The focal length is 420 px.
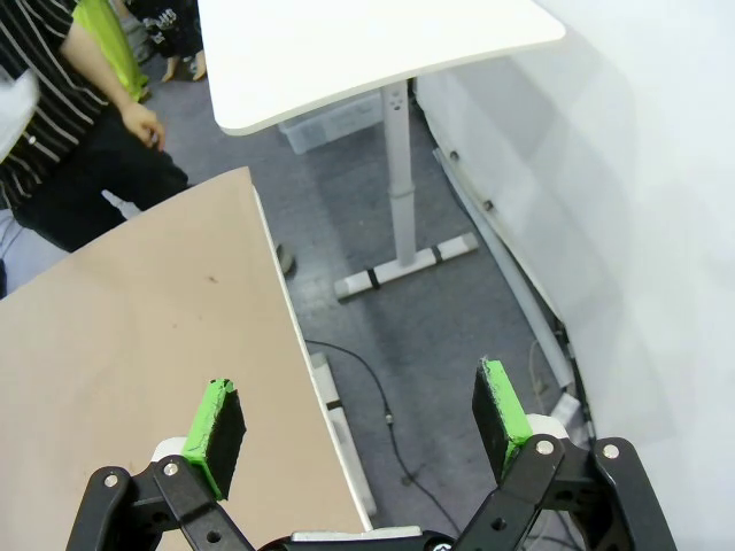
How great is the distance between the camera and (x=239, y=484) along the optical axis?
0.350 meters

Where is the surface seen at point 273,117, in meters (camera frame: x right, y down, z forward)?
(-0.137, -0.241, 0.561)

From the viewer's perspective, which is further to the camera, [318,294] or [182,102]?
[182,102]

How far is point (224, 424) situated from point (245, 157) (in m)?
2.010

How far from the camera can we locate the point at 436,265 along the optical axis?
1563 mm

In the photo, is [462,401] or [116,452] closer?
[116,452]

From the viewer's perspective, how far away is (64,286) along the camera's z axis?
49.2 cm

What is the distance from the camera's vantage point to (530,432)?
0.094 meters

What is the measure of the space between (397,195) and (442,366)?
1.981 ft

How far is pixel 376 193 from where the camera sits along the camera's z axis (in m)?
1.722

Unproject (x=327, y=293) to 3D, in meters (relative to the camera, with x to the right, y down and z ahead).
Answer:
(-0.152, 0.037, 1.560)

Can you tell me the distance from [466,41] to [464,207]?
1080mm

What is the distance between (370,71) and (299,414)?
501mm

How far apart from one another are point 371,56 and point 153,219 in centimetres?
41.8

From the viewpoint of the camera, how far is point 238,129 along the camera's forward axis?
55.7cm

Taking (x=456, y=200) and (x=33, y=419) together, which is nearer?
(x=33, y=419)

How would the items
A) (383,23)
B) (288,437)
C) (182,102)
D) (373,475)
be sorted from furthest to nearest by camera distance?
(182,102), (373,475), (383,23), (288,437)

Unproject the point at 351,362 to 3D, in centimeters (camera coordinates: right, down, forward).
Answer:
(-5.7, 27.5, 144.1)

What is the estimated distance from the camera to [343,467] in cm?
35.0

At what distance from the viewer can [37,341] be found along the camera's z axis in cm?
45.7

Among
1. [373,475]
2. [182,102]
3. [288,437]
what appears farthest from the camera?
[182,102]

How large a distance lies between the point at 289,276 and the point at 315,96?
3.587 feet

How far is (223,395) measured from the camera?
120 millimetres
